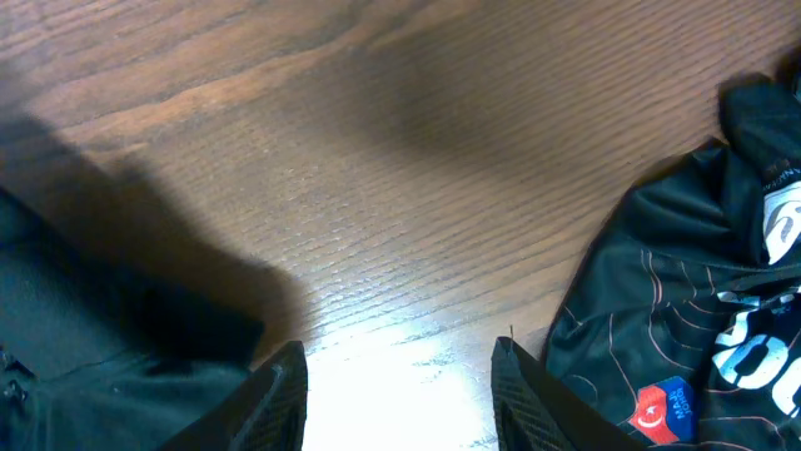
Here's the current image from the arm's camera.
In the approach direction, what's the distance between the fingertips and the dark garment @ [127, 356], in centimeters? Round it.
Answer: 8 cm
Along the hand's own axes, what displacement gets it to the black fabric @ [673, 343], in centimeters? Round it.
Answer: right by 15 cm, down by 8 cm, forward by 10 cm
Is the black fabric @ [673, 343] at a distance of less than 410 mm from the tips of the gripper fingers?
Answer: yep
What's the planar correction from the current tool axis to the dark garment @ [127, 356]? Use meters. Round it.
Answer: left by 0.13 m, down by 0.07 m
